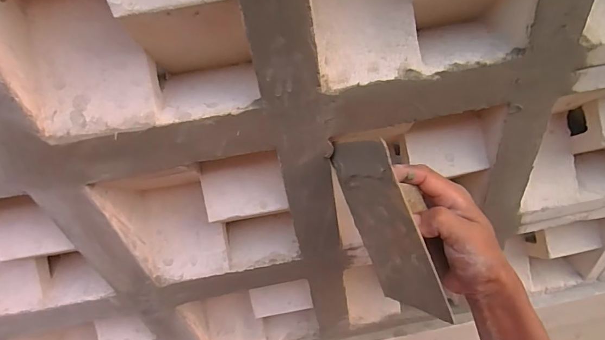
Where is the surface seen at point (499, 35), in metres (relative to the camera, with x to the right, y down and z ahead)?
(0.164, -0.112, 0.310)

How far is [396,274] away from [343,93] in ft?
0.56

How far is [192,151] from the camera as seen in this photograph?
316 mm

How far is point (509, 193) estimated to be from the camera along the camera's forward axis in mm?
390

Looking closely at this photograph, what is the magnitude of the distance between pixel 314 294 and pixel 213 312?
168 mm

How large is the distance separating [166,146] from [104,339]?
34.3cm

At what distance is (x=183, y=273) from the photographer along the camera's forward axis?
426mm

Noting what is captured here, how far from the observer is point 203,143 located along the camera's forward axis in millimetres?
311

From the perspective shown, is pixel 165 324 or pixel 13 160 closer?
pixel 13 160

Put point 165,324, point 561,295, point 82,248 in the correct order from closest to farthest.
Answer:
point 82,248 < point 165,324 < point 561,295

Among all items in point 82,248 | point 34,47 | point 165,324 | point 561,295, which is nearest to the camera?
point 34,47

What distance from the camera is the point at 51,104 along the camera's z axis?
0.949ft

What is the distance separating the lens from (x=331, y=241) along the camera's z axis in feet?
1.35

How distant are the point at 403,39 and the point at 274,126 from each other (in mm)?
120

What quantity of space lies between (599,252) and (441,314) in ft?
1.22

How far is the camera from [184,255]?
42.6 cm

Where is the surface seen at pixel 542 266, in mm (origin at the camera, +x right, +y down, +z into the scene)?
(356, 144, 555)

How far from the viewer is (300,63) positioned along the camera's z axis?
0.27 metres

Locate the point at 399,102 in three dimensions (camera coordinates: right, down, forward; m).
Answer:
(0.077, -0.054, 0.303)

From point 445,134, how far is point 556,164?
0.15 m

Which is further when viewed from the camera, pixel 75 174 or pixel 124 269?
pixel 124 269

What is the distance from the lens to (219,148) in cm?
31.6

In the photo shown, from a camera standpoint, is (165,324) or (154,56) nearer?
(154,56)
